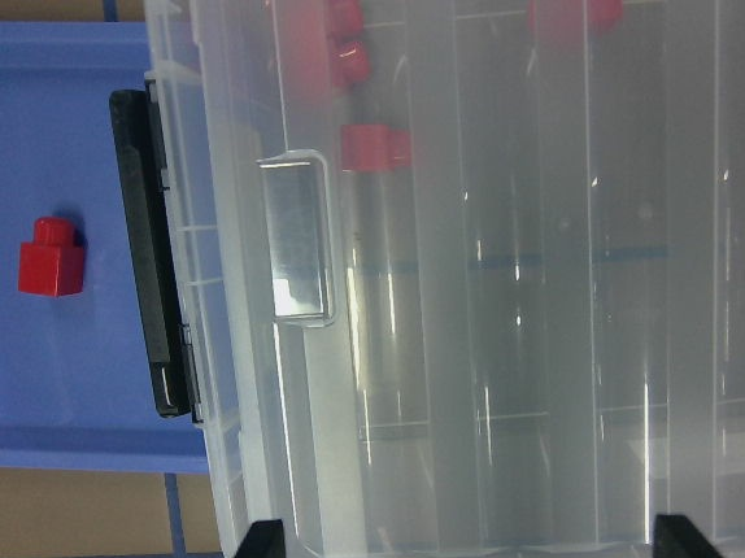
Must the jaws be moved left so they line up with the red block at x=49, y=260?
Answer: yes
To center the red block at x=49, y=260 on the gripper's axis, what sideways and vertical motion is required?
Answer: left 28.8 cm; up 6.5 cm
